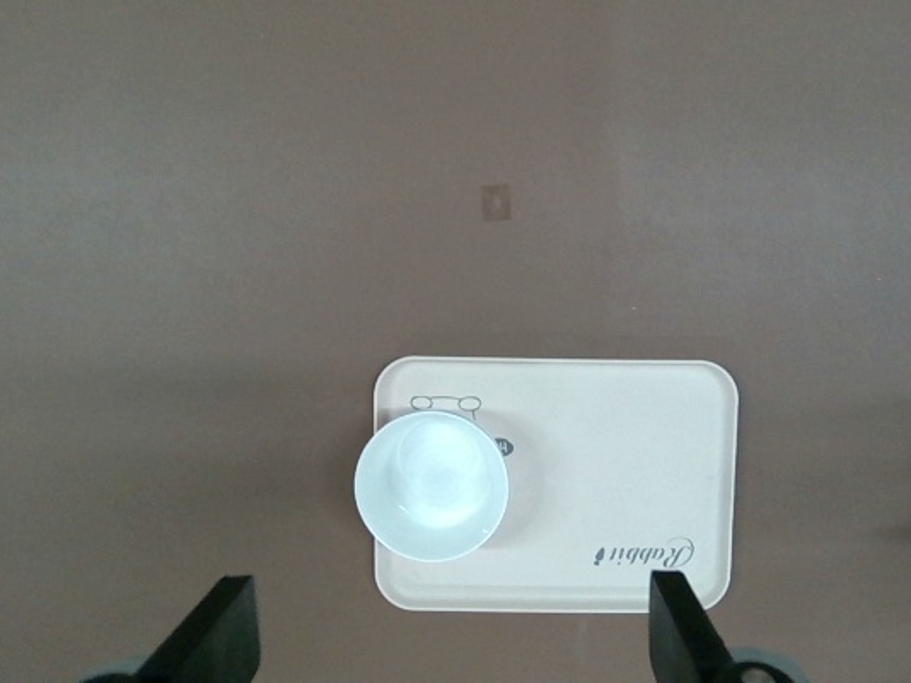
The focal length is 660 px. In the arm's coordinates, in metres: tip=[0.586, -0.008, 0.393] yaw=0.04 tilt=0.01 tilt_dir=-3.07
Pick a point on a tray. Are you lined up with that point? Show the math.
Tray: at (632, 465)
Spot straight below the gripper: (492, 367)
Gap right in the picture ≈ 0.117 m
Gap up in the picture ≈ -0.087 m
Picture right, in the arm's axes = (cos(yaw), sin(yaw)) = (cos(0.04), sin(0.04)) = (0.999, 0.040)
Picture up, in the arm's axes = (-sin(yaw), cos(yaw)) = (-0.040, 0.999)
Move = gap right × picture right + gap up × picture up = 0.117 × (0.999, 0.040) + (-0.087) × (-0.040, 0.999) = (0.120, -0.082) m
Target = tip + move = (0.586, -0.008) + (0.120, -0.082) = (0.706, -0.090) m
Distance to move = √(0.120² + (-0.082)²) = 0.145 m
Lined up (within 0.02 m)? 0.145 ≥ 0.02, so no
